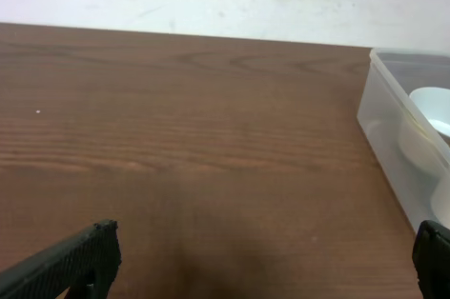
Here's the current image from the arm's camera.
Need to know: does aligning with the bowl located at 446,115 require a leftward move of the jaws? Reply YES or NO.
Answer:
NO
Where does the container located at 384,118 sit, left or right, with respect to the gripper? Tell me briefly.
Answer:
Going by the photo, right.
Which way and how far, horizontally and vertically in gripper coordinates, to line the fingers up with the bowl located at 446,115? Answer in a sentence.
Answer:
In the gripper frame, pointing the fingers straight at the bowl located at 446,115 calls for a shift of 23.8 cm to the right and 8.6 cm down.
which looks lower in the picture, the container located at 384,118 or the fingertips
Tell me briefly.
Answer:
The fingertips are lower in the picture.
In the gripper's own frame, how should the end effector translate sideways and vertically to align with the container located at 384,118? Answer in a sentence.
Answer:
Go 13.8 cm to the right and 7.0 cm down.
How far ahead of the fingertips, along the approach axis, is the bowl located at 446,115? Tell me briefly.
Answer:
The bowl located at 446,115: 29.1 cm.
